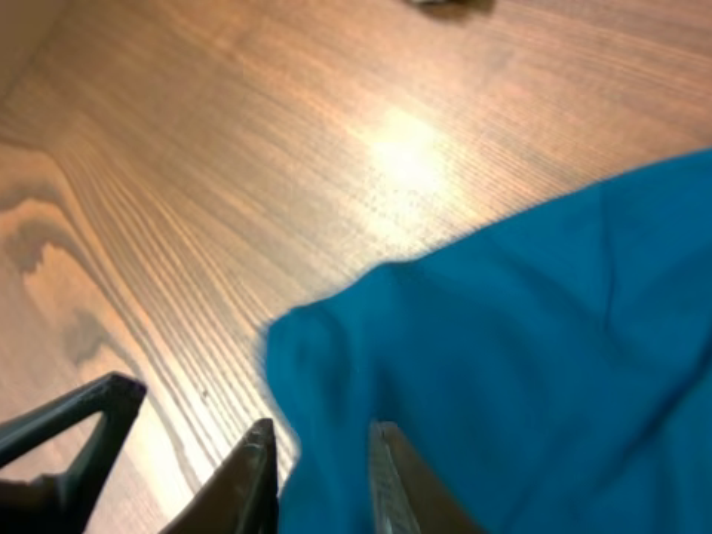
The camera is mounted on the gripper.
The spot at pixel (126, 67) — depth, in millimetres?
Somewhere near 433 millimetres.
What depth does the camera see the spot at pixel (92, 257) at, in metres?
Approximately 0.393 metres.
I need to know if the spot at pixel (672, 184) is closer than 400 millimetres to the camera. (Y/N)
Y
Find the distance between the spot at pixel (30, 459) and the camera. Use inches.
Roughly 14.5 inches from the viewpoint.
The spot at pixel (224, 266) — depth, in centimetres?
Somewhere near 34.0 centimetres.
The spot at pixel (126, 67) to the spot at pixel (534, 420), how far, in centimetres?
That's roughly 44.2 centimetres.
